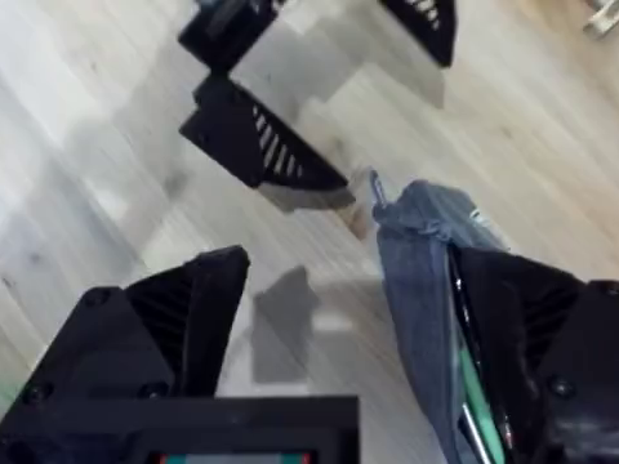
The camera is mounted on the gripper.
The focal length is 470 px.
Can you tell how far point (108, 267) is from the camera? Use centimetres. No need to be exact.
37
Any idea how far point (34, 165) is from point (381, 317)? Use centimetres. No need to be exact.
30
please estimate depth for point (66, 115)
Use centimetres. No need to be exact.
40
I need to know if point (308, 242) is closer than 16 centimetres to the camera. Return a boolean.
False
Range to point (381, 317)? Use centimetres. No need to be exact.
35
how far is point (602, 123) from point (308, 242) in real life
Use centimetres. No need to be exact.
25
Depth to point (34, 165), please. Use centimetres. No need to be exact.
39
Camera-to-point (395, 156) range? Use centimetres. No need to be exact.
36
